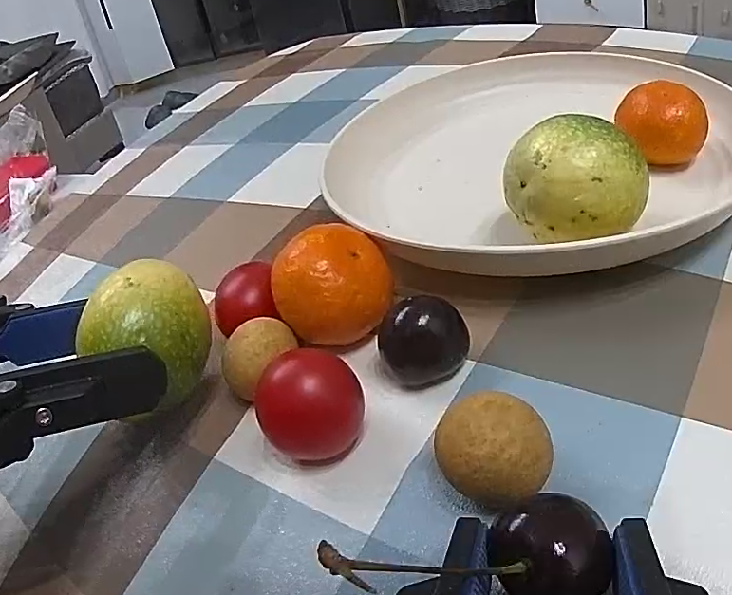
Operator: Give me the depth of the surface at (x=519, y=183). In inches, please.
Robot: approximately 9.0 inches
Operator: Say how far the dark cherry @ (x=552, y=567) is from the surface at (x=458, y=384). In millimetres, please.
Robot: approximately 114 millimetres
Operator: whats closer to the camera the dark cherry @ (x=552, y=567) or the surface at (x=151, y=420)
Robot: the dark cherry @ (x=552, y=567)
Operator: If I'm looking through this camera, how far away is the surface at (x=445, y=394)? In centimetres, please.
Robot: approximately 22.5 centimetres
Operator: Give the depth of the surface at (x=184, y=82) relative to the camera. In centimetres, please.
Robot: approximately 356.2 centimetres
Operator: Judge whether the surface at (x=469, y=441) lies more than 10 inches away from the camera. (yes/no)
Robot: no
